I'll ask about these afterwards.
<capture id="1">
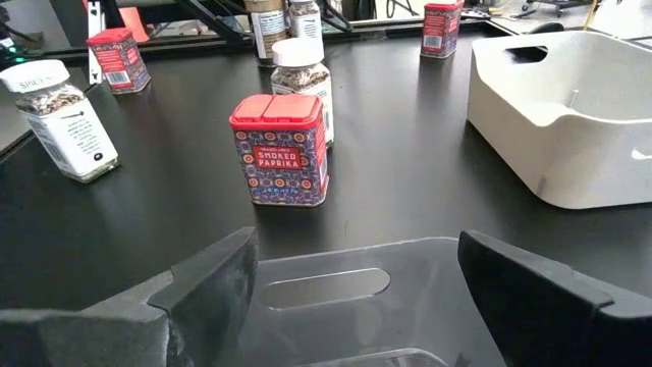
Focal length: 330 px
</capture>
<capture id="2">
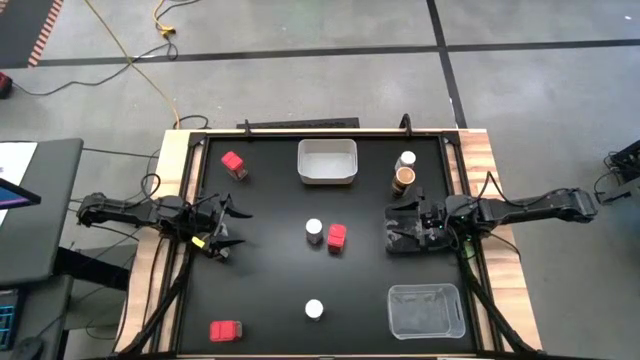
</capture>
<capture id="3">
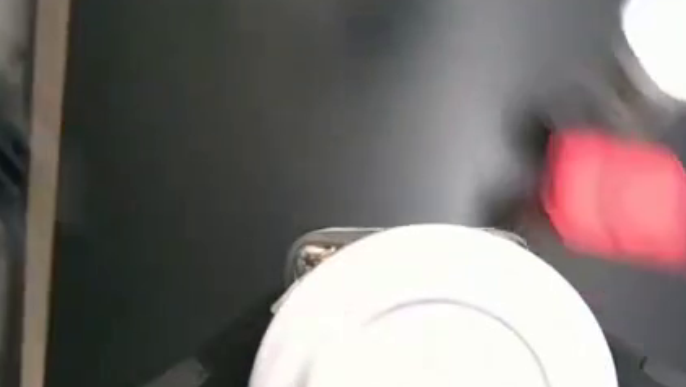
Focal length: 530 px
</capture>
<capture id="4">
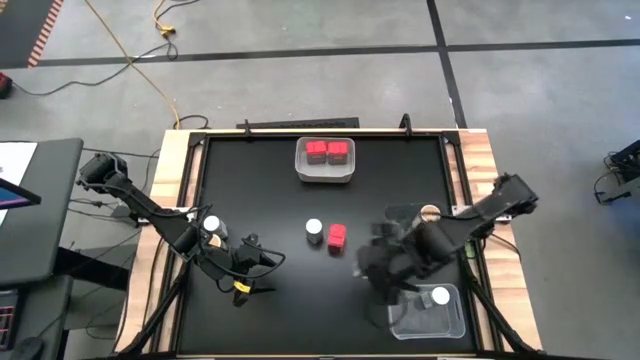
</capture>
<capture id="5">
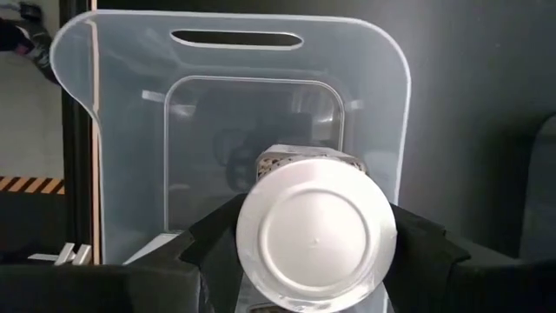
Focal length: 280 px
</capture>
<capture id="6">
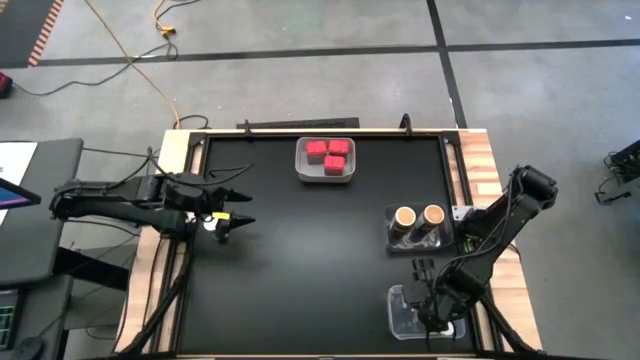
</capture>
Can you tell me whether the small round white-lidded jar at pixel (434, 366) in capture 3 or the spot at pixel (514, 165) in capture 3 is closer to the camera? The small round white-lidded jar at pixel (434, 366) in capture 3, by the look of it.
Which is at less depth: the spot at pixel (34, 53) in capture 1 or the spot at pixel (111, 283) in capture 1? Looks like the spot at pixel (111, 283) in capture 1.
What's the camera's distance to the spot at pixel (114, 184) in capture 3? Depth: 13.5 inches.
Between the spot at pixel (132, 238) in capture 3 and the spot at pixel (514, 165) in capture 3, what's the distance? approx 9.9 inches
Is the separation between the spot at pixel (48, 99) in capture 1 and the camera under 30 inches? Yes.
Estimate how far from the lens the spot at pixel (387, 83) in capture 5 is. 5.0 inches or so.
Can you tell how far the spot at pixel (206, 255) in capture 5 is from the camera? Approximately 2.5 inches.
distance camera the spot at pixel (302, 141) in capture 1 9.9 inches, roughly.
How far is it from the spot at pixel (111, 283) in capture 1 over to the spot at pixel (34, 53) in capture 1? Close to 30.8 inches.
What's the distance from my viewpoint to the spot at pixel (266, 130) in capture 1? Looks like 9.8 inches.
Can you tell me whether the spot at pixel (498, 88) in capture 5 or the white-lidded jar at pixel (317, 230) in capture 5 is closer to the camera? the white-lidded jar at pixel (317, 230) in capture 5
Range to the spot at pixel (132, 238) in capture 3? It's about 13.3 inches away.
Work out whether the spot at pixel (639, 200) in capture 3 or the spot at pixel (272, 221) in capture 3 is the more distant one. The spot at pixel (272, 221) in capture 3, I'd say.
